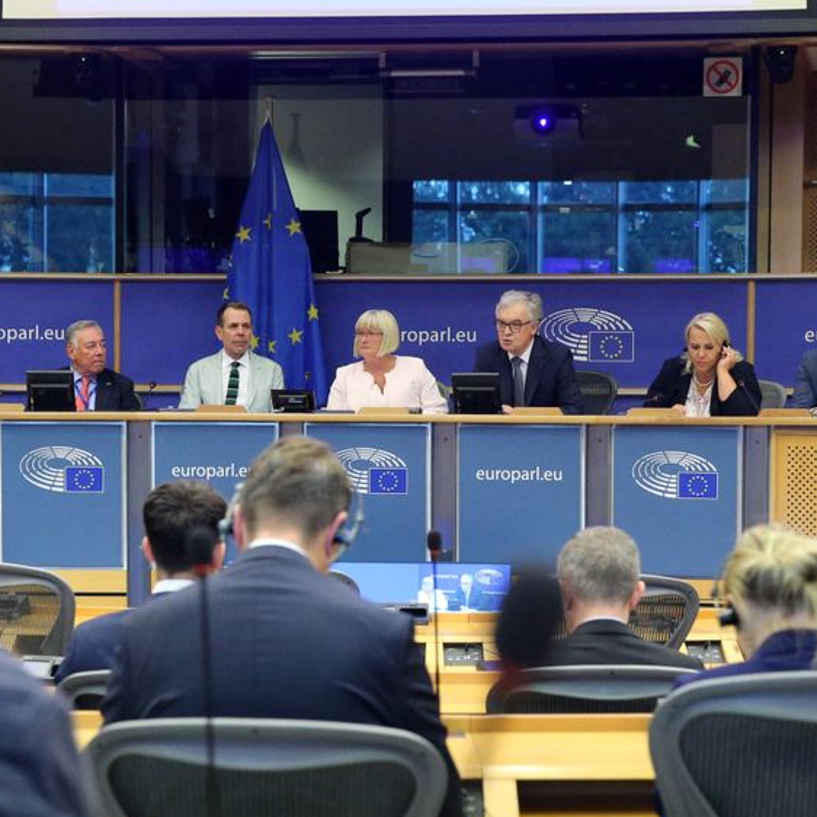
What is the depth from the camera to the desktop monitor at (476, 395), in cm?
768.4
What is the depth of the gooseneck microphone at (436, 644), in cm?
296.7
